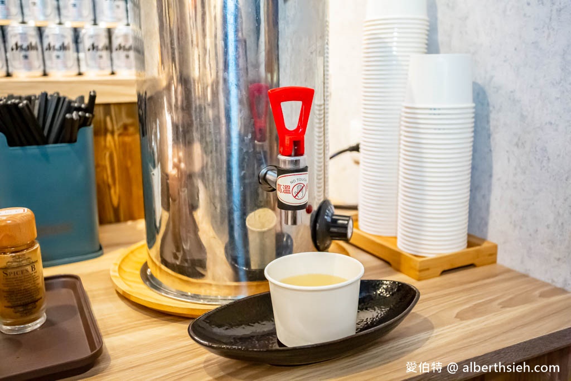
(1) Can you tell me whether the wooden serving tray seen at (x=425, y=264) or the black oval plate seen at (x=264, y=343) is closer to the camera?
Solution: The black oval plate is nearer.
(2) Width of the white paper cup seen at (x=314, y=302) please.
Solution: 9.8 centimetres
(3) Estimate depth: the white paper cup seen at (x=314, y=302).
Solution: About 70.3 centimetres from the camera.
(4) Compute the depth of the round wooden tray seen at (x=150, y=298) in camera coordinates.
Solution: Estimated at 82.5 centimetres.
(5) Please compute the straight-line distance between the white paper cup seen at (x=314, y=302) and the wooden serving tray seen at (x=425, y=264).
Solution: Close to 23.0 centimetres.
